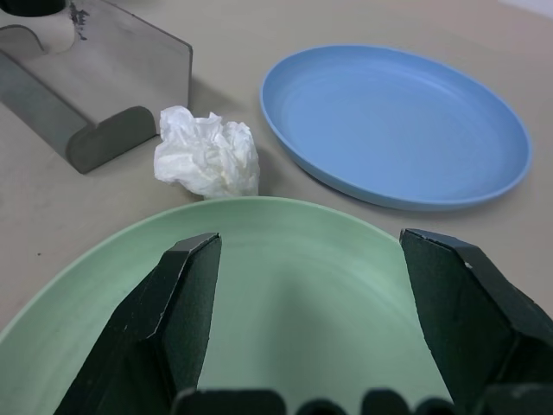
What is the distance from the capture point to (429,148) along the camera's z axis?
246 millimetres

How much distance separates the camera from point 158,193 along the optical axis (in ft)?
0.658

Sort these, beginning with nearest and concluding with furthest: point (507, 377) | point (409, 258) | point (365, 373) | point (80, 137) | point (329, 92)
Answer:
point (507, 377) < point (409, 258) < point (365, 373) < point (80, 137) < point (329, 92)

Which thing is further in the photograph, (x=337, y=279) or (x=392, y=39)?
(x=392, y=39)

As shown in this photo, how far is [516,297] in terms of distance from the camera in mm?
65

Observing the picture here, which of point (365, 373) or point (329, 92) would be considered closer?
point (365, 373)

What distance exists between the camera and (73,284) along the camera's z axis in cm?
14.8

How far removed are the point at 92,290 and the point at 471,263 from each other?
0.148 metres

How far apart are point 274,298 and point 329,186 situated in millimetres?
82

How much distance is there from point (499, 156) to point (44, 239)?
294 millimetres

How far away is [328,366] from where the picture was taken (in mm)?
144

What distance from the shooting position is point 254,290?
16.4 centimetres

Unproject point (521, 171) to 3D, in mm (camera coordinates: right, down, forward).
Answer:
(159, -23, 216)

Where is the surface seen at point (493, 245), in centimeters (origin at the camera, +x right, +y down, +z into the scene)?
(12.6, 2.1, 19.3)

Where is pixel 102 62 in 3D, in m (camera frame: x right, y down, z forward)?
(-0.142, -0.121, 0.281)

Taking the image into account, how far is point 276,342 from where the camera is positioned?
0.491ft

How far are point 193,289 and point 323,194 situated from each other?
0.145m

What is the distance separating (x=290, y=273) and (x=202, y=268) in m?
0.093

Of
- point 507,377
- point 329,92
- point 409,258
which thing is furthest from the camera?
point 329,92

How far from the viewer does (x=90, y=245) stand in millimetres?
173

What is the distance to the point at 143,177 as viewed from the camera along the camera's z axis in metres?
0.208

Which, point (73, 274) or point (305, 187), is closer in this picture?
point (73, 274)

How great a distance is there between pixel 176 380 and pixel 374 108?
256 mm
